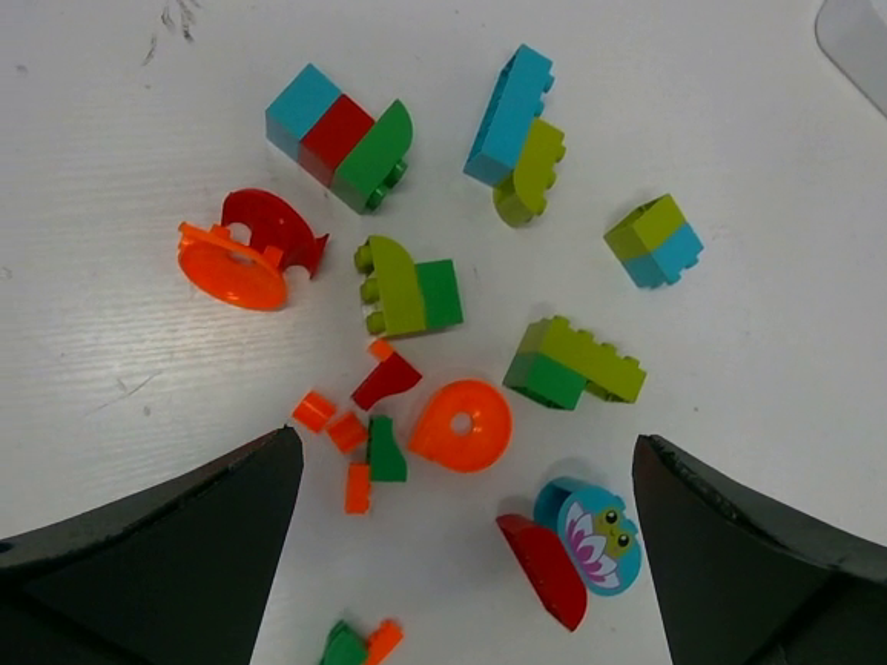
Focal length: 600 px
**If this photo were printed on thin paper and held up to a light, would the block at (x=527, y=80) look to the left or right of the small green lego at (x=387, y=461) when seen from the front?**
right

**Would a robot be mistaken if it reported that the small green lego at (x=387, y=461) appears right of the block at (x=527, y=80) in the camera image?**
yes

